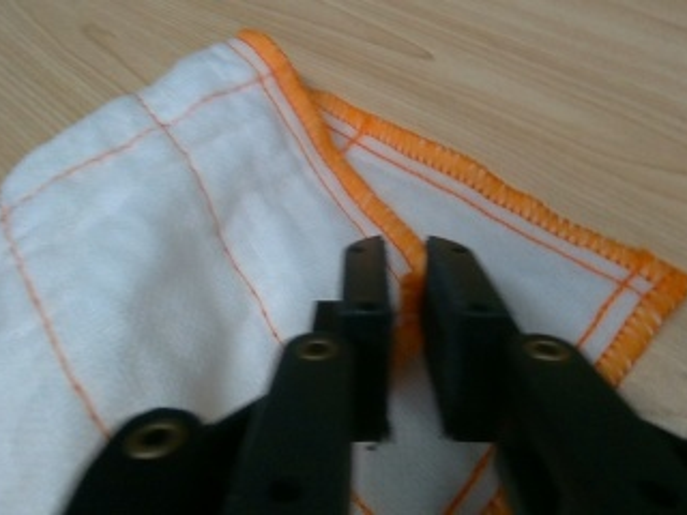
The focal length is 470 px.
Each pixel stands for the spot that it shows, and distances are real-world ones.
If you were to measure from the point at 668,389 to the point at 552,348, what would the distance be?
55mm

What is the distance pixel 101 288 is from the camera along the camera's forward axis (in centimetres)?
8.4

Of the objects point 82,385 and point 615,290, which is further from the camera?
point 615,290

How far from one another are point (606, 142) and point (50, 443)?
152mm

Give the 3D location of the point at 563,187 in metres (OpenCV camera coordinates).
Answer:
(0.063, -0.020, 0.131)

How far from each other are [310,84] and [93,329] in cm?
11.9

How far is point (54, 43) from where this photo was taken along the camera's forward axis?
0.673 ft

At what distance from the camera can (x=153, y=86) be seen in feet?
0.40

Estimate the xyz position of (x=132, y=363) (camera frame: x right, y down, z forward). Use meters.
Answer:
(-0.035, 0.018, 0.079)

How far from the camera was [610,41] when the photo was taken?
155 mm

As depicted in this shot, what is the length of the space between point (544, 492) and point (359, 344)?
0.110 feet

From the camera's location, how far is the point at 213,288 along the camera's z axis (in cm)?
9.5

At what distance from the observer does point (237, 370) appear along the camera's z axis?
90 millimetres

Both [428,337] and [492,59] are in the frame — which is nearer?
[428,337]

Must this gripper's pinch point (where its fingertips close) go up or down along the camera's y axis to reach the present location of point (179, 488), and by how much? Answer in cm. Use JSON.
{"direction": "down", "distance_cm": 1.9}

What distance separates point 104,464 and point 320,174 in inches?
3.26

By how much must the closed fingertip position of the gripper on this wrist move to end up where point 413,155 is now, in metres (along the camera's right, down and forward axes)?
(0.009, -0.038, 0.032)

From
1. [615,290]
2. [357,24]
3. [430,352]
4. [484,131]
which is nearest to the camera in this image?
[430,352]

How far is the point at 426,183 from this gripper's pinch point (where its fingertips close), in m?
0.04

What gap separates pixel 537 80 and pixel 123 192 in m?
0.13

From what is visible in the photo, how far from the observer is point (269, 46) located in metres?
0.13

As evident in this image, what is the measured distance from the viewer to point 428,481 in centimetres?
8.2

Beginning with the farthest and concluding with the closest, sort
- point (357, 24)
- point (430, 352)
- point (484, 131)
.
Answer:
point (357, 24)
point (484, 131)
point (430, 352)

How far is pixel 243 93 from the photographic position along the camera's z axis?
129 mm

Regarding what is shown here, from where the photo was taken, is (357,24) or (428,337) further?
(357,24)

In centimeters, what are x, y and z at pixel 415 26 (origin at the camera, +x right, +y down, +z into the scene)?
(2.7, -8.7, 17.4)

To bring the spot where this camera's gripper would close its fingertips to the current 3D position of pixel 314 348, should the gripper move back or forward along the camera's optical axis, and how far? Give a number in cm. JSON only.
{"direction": "back", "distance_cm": 3.9}
